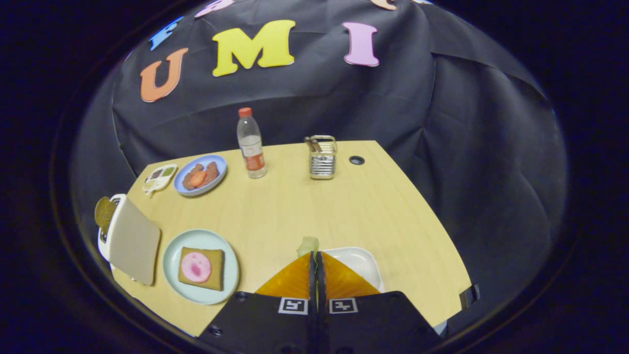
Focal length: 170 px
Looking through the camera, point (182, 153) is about 66.2 cm away.
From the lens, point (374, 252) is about 28.4 cm away.
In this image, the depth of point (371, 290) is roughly 7.3 cm.
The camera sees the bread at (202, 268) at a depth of 20.4 cm.
